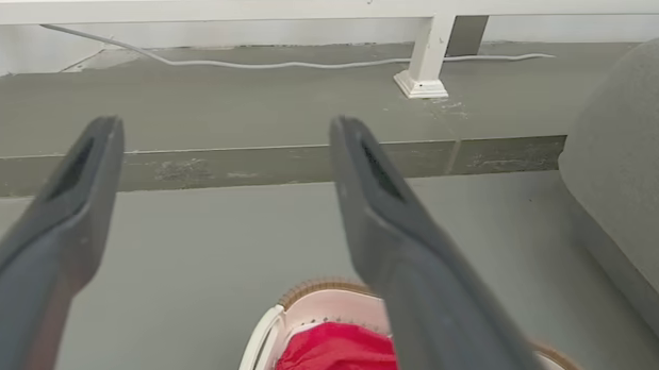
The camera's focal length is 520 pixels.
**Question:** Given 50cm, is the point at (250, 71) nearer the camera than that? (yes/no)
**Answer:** no

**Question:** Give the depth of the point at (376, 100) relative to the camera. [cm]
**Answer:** approx. 92.4cm

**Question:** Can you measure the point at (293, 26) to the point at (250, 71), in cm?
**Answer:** approx. 15.8cm

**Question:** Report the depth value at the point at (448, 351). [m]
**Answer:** approx. 0.072m

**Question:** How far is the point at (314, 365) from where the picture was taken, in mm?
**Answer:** approx. 487mm

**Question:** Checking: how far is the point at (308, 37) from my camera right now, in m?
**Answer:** approx. 1.065m

